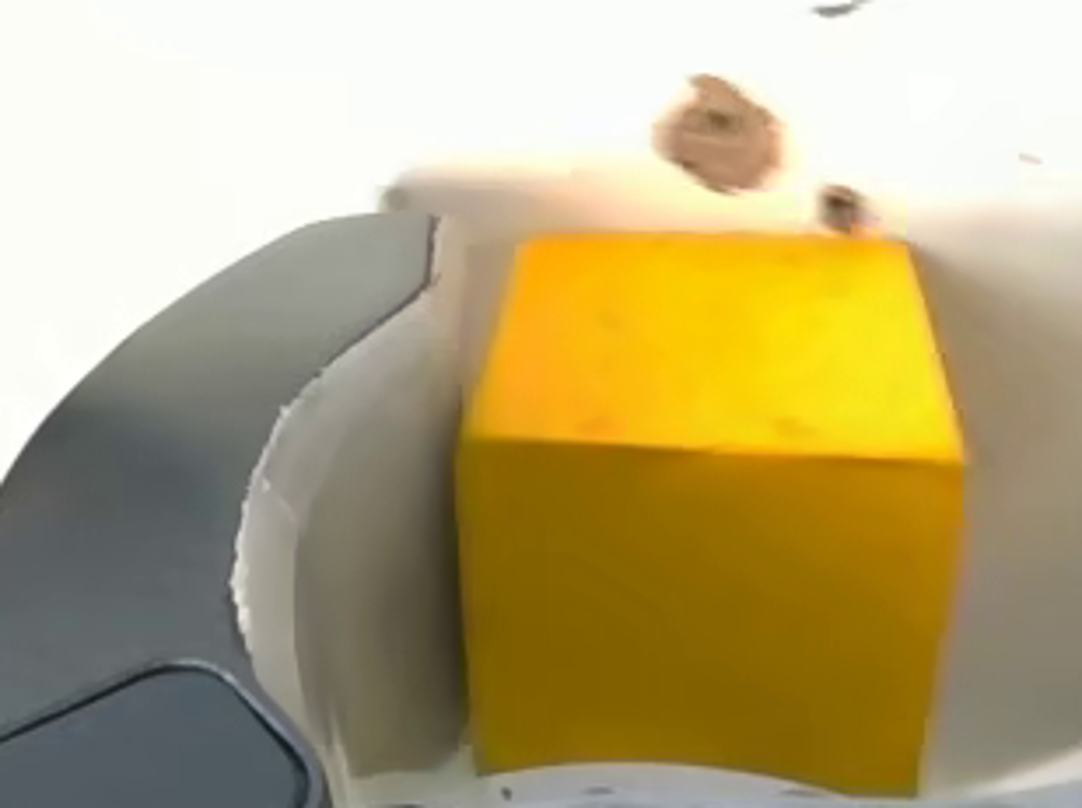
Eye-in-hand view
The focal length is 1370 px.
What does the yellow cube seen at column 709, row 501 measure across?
around 3.9 centimeters

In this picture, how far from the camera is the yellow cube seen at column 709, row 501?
around 10.8 centimeters

